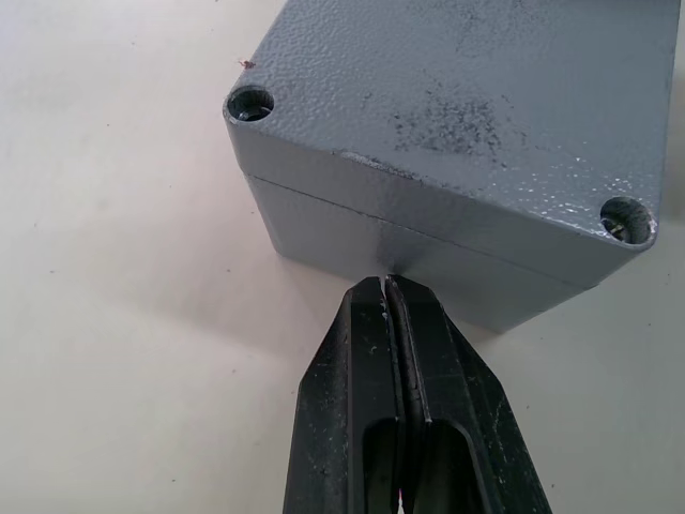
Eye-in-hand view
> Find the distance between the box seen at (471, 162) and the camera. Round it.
7 centimeters
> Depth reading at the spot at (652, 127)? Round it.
7 centimeters
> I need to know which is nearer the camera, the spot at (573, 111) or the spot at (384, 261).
the spot at (573, 111)
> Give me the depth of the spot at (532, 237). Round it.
7 centimeters
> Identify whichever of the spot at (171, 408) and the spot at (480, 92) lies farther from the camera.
the spot at (171, 408)
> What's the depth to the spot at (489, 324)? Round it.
11 centimeters
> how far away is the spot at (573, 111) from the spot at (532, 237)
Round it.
2 centimeters
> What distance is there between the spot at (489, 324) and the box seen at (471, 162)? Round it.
6 centimeters
